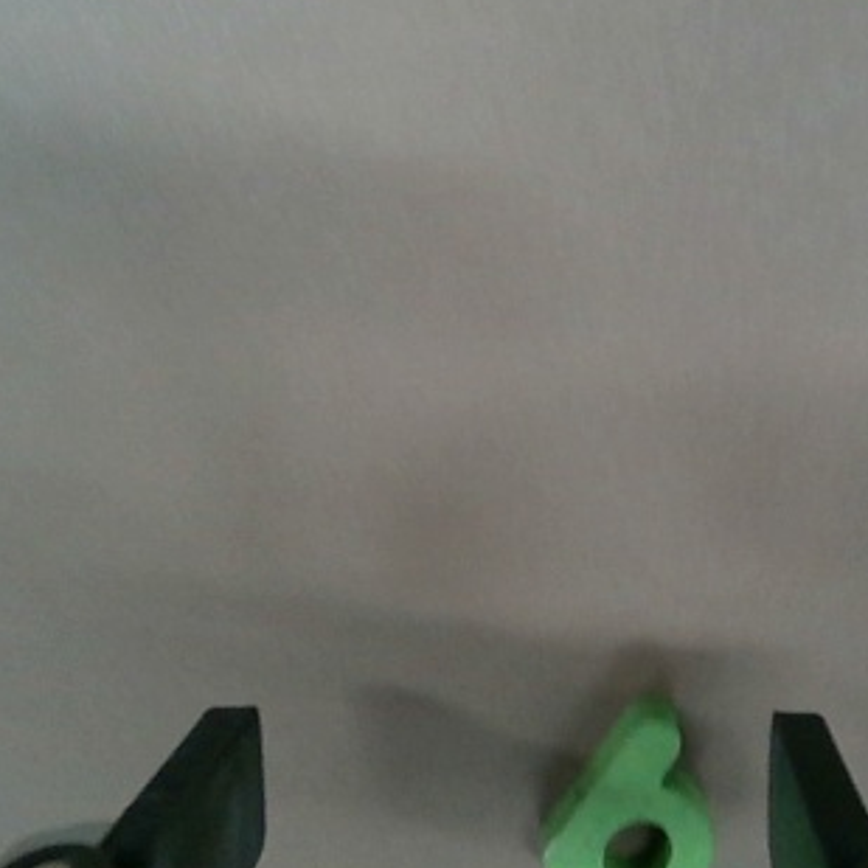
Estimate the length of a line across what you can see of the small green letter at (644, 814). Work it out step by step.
Actual size ≈ 2.4 cm
Endpoints: (582, 769), (709, 861)
Size in pixels = √((709 - 582)² + (861 - 769)²) = 157 px
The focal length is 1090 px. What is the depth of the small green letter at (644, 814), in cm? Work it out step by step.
Distance from the camera = focal length × actual size / size in pixels = 1090 × 2.4 / 157 = 16.7 cm
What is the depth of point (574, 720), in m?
0.173
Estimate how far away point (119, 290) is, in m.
0.161
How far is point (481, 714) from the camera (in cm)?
17.3
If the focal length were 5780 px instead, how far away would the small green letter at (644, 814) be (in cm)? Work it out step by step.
Distance from the camera = focal length × actual size / size in pixels = 5780 × 2.4 / 157 = 88.4 cm
